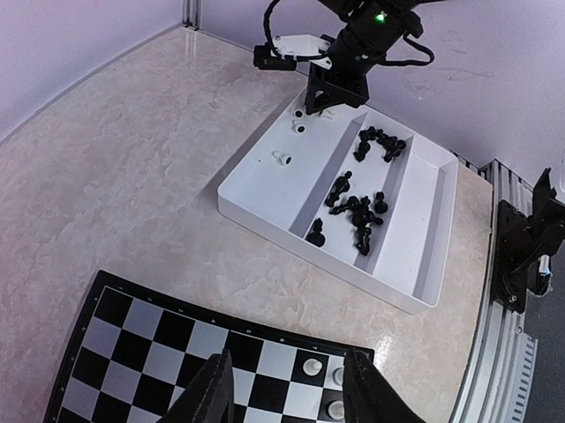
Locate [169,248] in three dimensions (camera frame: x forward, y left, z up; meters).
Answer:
(0.313, 0.121, -0.038)

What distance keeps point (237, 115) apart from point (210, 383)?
414 mm

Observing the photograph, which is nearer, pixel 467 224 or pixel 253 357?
pixel 253 357

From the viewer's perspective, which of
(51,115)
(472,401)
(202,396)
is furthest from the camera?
(51,115)

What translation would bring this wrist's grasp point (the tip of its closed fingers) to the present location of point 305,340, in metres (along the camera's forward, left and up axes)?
(0.180, -0.018, -0.069)

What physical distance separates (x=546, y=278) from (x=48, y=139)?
0.811m

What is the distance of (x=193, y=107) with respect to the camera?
432 mm

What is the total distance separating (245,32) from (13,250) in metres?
0.592

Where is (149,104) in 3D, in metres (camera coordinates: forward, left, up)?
(0.421, 0.202, 0.162)

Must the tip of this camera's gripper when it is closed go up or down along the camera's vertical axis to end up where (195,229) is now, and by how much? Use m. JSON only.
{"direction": "up", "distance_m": 0.032}

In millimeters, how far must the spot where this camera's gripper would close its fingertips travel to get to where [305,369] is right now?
187

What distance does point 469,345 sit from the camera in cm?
31.3

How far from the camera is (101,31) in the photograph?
1.414ft

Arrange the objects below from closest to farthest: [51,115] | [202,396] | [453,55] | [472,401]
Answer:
[202,396]
[472,401]
[51,115]
[453,55]

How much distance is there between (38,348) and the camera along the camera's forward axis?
8.78 inches

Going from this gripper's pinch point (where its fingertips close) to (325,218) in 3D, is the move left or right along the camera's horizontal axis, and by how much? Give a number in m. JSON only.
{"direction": "right", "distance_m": 0.047}

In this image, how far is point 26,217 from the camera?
11.42 inches

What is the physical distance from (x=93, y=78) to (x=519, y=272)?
2.471 feet

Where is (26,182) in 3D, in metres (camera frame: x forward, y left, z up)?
(0.312, 0.340, 0.039)

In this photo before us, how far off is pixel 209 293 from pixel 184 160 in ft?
0.571

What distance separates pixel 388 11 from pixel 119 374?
0.432m

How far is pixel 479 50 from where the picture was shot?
403 mm

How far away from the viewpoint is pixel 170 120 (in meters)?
0.410

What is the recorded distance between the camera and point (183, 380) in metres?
0.233

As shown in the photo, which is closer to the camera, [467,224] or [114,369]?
[114,369]

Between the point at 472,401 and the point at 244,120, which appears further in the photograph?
the point at 244,120

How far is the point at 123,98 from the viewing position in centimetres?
42.0
